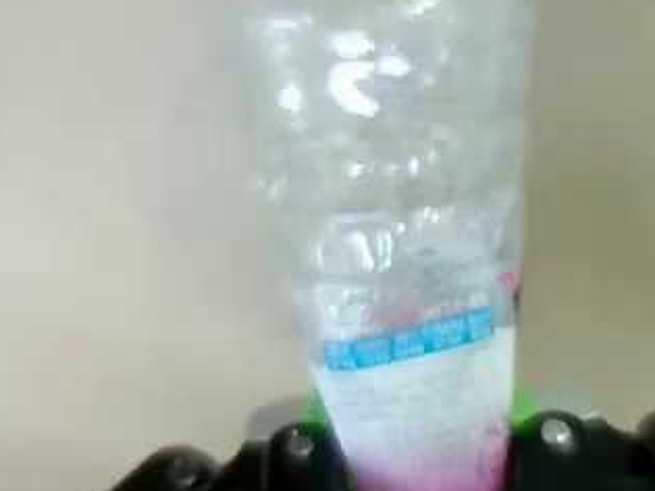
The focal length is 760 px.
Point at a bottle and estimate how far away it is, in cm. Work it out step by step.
Pixel: (387, 23)
Edges: (256, 120), (524, 104)
Span in the image = √((524 - 256)² + (120 - 104)²) = 268 px
Actual span ≈ 3.8 cm
Distance from the camera = focal length · actual span / span in the image = 760 · 3.8 / 268 = 10.8 cm
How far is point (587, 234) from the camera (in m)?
0.212
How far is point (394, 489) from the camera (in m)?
0.109
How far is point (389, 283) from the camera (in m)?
0.104
